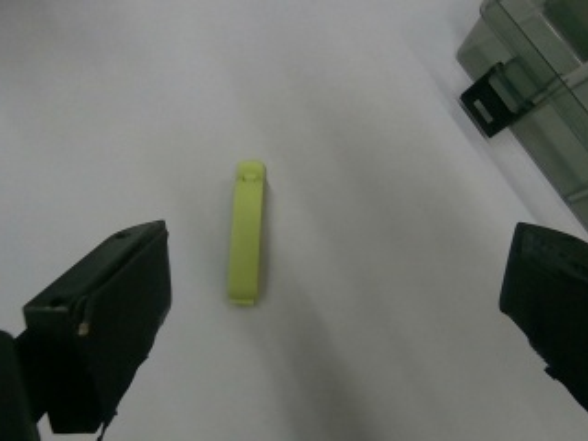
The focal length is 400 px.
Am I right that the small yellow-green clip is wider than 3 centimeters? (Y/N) N
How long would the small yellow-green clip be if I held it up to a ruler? 7 centimeters end to end.
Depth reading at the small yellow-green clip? The small yellow-green clip sits about 18 centimeters away.
